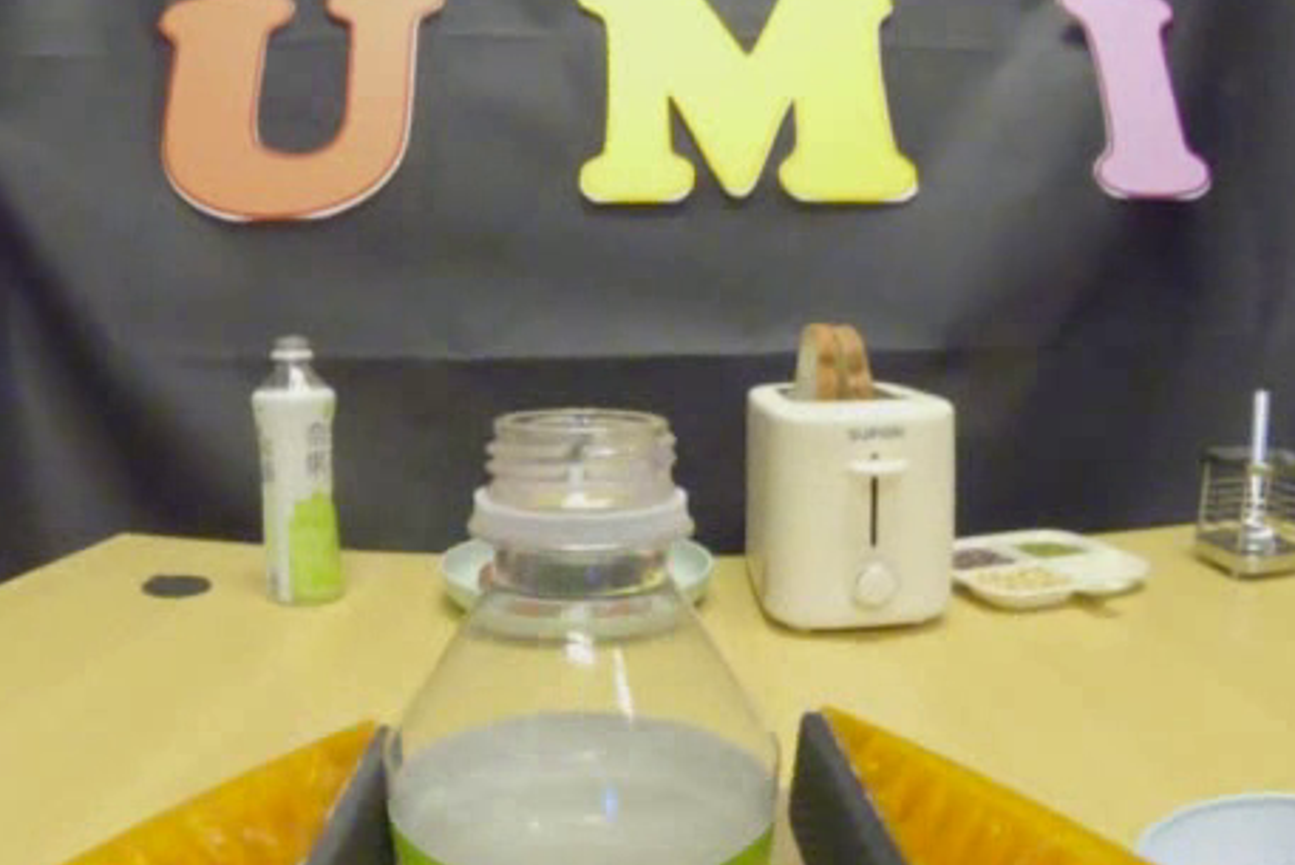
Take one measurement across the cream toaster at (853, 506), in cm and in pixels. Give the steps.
Physical size ≈ 13.6 cm
Edges: (749, 506), (953, 506)
Size in the image = 953 - 749 = 204 px
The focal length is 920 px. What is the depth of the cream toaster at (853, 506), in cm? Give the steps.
Depth = focal length * physical size / size in the image = 920 * 13.6 / 204 = 61.3 cm
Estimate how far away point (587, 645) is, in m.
0.121
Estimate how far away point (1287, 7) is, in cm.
86.6
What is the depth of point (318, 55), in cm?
88.5
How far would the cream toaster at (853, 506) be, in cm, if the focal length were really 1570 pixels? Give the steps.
Depth = focal length * physical size / size in the image = 1570 * 13.6 / 204 = 104.7 cm
